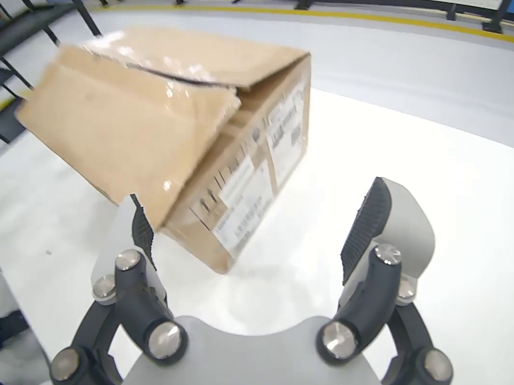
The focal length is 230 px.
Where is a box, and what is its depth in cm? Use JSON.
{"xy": [198, 123], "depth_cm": 18.7}
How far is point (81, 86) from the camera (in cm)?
25.0
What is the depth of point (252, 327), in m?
0.258
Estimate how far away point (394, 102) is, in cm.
120.1
